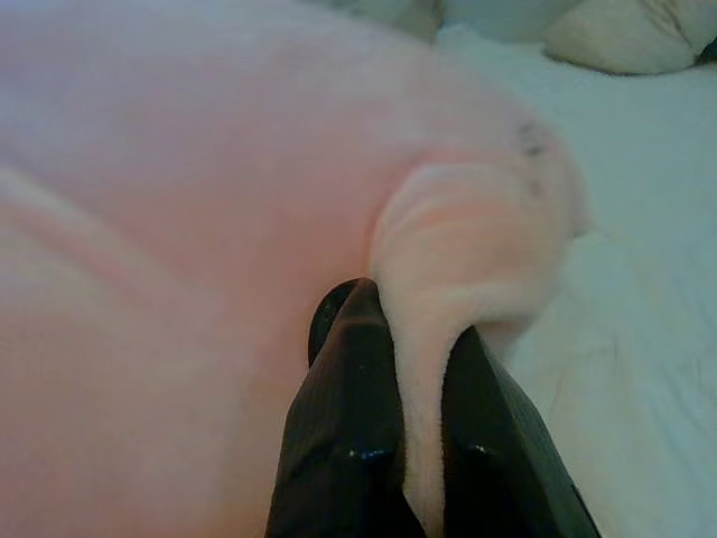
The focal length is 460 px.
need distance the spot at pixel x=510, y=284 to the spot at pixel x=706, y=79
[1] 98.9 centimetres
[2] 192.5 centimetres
1
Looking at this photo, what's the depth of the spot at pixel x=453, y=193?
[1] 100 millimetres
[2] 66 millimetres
1
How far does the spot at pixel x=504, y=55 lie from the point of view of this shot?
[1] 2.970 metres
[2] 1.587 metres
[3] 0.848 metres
3
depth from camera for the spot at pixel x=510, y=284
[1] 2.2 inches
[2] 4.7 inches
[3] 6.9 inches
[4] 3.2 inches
4
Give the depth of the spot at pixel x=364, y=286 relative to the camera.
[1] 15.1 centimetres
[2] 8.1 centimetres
2
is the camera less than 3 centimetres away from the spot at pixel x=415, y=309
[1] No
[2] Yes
1
